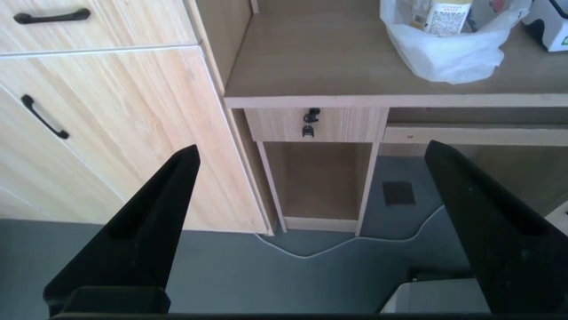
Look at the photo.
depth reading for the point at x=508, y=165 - 36.5 inches
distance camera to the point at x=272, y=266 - 39.1 inches
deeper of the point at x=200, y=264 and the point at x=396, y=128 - the point at x=200, y=264
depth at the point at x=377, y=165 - 45.9 inches
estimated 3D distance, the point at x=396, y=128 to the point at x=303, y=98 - 7.7 inches
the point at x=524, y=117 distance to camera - 21.6 inches
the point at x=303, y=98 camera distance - 20.2 inches
